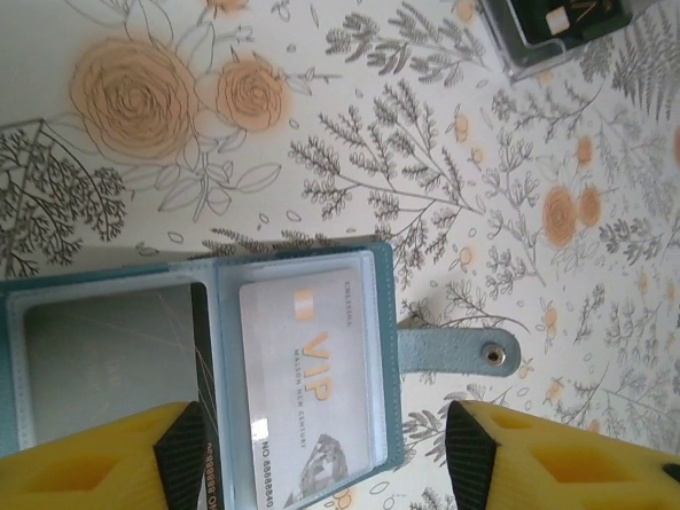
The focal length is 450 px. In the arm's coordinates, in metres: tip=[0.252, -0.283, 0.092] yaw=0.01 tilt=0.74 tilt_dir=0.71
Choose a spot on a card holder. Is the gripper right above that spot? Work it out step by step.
Card holder: pixel (56, 355)
Where the gripper would land: (208, 362)
Offset right in the picture ≈ -0.045 m
Offset up in the picture ≈ 0.009 m
Picture right, in the arm's axes = (cos(yaw), sin(yaw)) = (cos(0.01), sin(0.01)) = (1.000, 0.010)
Picture up, in the arm's axes = (-sin(yaw), cos(yaw)) = (-0.010, 1.000)
Move = offset right * picture right + offset up * picture up = -0.045 * (1.000, 0.010) + 0.009 * (-0.010, 1.000) = (-0.045, 0.009) m
Target = tip + move = (0.252, -0.283) + (-0.045, 0.009) = (0.207, -0.274) m
Length of the move = sqrt((-0.045)^2 + 0.009^2) = 0.046 m
Lined up (within 0.02 m)? 0.046 >= 0.02, so no
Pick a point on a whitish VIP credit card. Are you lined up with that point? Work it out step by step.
Whitish VIP credit card: pixel (302, 321)
Where the gripper would land: (208, 362)
Offset right in the picture ≈ 0.036 m
Offset up in the picture ≈ 0.011 m
Picture right, in the arm's axes = (cos(yaw), sin(yaw)) = (cos(0.01), sin(0.01)) = (1.000, 0.010)
Picture up, in the arm's axes = (-sin(yaw), cos(yaw)) = (-0.010, 1.000)
Move = offset right * picture right + offset up * picture up = 0.036 * (1.000, 0.010) + 0.011 * (-0.010, 1.000) = (0.036, 0.011) m
Target = tip + move = (0.252, -0.283) + (0.036, 0.011) = (0.288, -0.272) m
Length of the move = sqrt(0.036^2 + 0.011^2) = 0.038 m
Lined up (within 0.02 m)? 0.038 >= 0.02, so no
